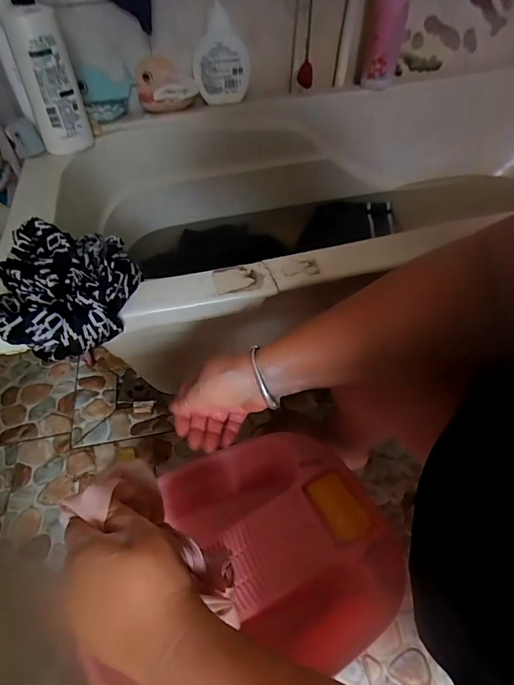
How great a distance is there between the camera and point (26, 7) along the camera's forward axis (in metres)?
0.72

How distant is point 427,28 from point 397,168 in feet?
0.94

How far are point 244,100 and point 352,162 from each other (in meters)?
0.33

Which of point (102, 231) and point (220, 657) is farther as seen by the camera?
point (102, 231)

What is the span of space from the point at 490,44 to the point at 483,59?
0.03 metres

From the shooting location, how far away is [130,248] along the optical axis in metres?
1.06

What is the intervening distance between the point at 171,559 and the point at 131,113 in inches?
41.95

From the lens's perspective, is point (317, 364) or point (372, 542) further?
point (372, 542)

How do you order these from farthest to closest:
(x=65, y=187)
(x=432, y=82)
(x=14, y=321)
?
(x=432, y=82) → (x=65, y=187) → (x=14, y=321)

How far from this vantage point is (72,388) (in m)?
0.94

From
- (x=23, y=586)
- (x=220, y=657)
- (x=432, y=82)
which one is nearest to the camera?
(x=220, y=657)

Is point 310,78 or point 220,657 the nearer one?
point 220,657

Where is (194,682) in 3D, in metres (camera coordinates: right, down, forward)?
(-0.031, 0.171, 0.165)

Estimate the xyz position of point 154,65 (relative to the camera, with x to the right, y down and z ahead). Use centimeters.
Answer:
(-23.8, -61.8, 97.1)

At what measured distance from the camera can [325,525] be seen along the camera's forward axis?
559 millimetres

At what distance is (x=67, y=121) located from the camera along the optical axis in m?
0.82

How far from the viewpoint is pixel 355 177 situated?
1157mm

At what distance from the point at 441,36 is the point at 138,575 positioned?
1301mm

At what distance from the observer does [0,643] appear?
0.55 meters

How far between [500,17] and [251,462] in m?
1.19

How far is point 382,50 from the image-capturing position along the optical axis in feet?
3.11

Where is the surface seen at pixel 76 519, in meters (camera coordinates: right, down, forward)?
(-0.124, 0.123, 0.240)

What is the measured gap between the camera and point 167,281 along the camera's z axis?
1.787ft
